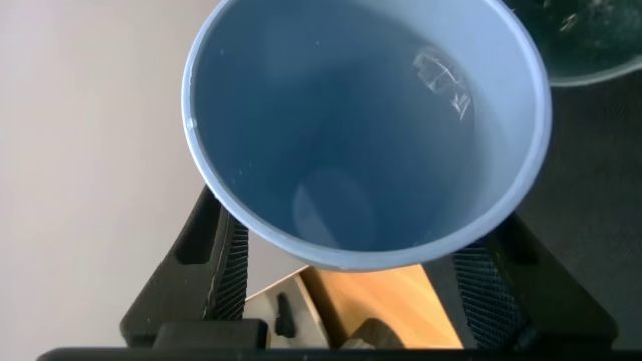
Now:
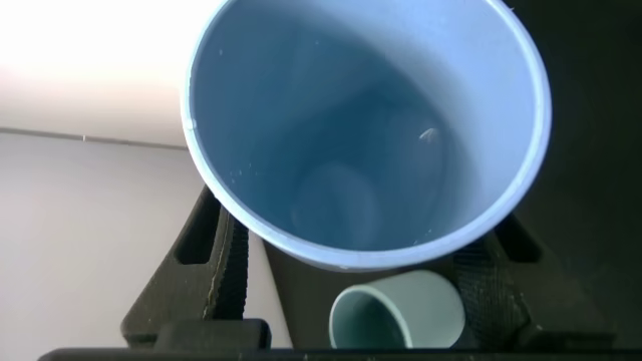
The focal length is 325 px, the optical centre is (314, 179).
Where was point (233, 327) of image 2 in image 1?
on the gripper
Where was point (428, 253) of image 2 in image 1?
on the gripper
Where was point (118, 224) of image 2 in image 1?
[95, 14]
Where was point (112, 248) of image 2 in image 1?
[96, 45]
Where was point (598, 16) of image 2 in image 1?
out of view
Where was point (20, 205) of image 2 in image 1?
out of view
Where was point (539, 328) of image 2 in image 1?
on the gripper
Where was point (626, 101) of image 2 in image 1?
out of view
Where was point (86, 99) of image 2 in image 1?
out of view
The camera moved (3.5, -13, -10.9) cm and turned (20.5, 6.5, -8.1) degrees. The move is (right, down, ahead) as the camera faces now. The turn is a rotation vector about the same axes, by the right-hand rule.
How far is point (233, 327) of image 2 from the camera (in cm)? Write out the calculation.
Match in image 1: it moves with the camera, so can't triangulate
Estimated depth ≈ 6.5 cm
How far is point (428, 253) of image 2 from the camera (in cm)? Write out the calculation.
Match in image 1: it moves with the camera, so can't triangulate
Estimated depth ≈ 6.1 cm
